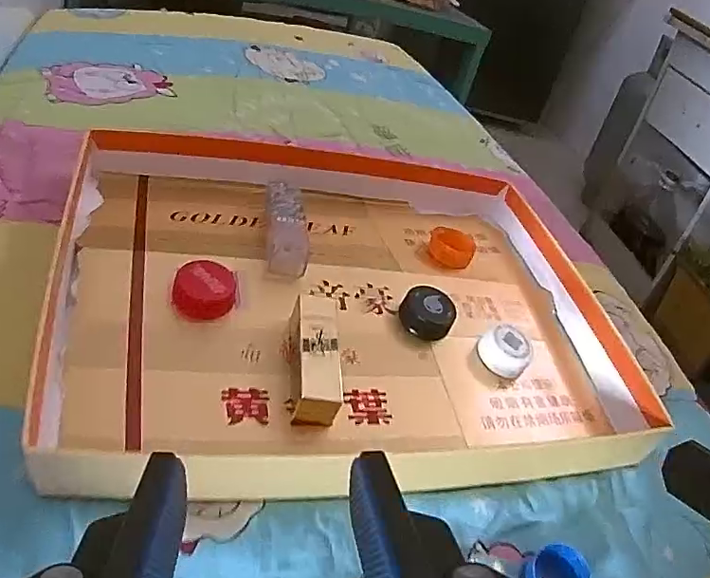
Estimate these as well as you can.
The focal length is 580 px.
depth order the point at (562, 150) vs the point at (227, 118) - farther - the point at (562, 150)
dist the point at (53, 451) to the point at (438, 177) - 0.319 meters
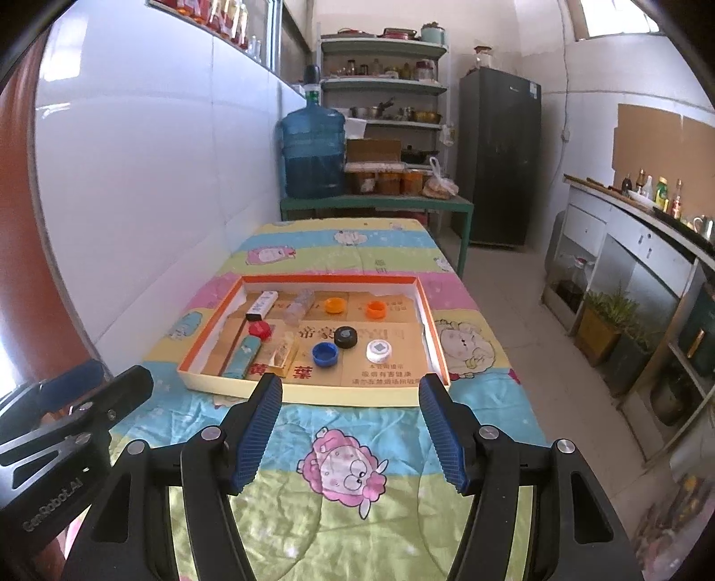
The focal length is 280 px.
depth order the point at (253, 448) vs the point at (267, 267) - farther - the point at (267, 267)
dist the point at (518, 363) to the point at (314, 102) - 1.370 meters
